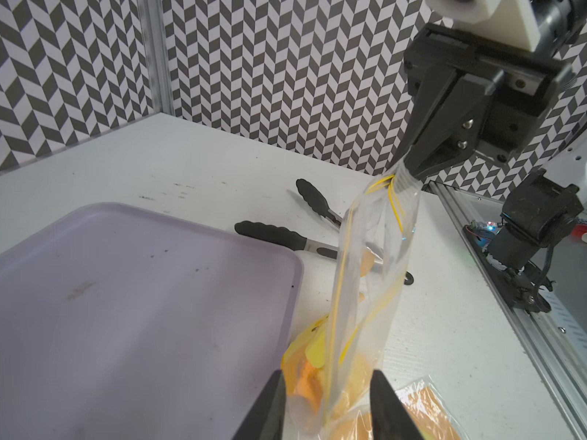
Measured from the camera, the spot at <247, 150> is fifty-six centimetres away.
The spot at <527, 288> lies at roughly thirty-five centimetres from the camera.
Comparing the spot at <551, 165> and the spot at <244, 163>, the more distant object is the spot at <244, 163>.
Relative to the camera, the spot at <480, 138> sits at a depth of eighteen centimetres.
Of the spot at <229, 195> and the spot at <403, 399>, the camera is closer to the spot at <403, 399>.
From the spot at <403, 399> to the spot at <244, 163> it is forty-four centimetres.
